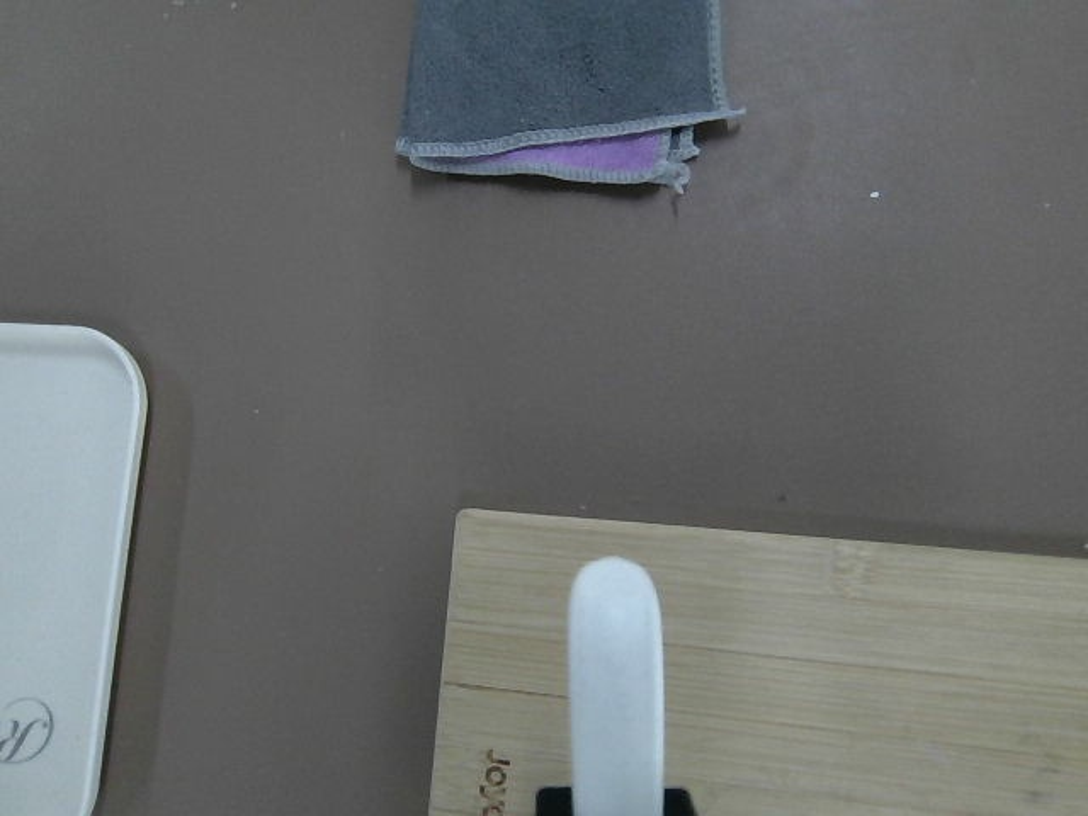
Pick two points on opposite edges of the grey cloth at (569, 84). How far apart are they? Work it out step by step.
Physical size ≈ 12.9 cm
Endpoints: (408, 84), (723, 84)
Size in pixels = 723 - 408 = 315 px
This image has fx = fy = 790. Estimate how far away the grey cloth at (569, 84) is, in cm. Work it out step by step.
Depth = focal length · physical size / size in pixels = 790 · 12.9 / 315 = 32.4 cm
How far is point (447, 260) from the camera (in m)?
0.328
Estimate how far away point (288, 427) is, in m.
0.330
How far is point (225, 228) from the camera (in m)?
0.345
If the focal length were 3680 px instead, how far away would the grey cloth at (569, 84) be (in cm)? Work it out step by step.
Depth = focal length · physical size / size in pixels = 3680 · 12.9 / 315 = 150.7 cm
